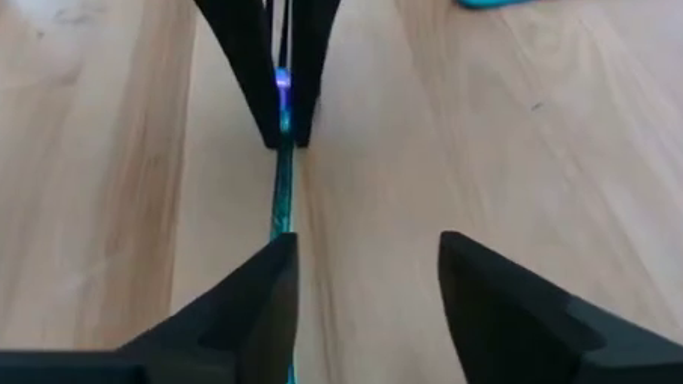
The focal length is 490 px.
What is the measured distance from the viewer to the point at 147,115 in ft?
0.591

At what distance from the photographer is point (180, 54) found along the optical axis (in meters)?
0.200

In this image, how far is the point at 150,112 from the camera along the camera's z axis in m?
0.181

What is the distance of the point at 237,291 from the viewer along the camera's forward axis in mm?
74

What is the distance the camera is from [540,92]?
18.9cm

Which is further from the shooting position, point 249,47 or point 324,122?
point 324,122

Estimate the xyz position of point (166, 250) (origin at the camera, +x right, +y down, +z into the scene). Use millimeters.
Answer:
(-54, 18, 147)

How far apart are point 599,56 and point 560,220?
0.088 m

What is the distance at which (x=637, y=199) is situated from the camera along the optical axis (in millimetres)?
161

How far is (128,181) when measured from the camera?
0.531 ft

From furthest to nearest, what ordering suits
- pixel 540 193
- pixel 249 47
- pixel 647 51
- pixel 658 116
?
pixel 647 51
pixel 658 116
pixel 540 193
pixel 249 47

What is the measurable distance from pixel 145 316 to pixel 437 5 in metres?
0.179

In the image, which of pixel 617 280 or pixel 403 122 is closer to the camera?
pixel 617 280

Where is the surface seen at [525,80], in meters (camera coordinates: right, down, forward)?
(0.073, -0.044, 0.193)

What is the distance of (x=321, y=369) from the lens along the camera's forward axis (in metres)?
0.129

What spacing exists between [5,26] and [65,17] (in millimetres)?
27

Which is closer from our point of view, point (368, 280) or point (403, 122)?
point (368, 280)

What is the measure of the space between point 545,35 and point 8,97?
8.81 inches

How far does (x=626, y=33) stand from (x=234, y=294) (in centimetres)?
21.2

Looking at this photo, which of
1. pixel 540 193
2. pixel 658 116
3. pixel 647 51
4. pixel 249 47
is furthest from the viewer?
pixel 647 51

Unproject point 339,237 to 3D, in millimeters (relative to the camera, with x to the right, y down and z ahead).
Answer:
(-1, 14, 151)

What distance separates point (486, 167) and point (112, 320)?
0.414 feet

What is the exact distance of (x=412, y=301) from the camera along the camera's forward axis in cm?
14.0
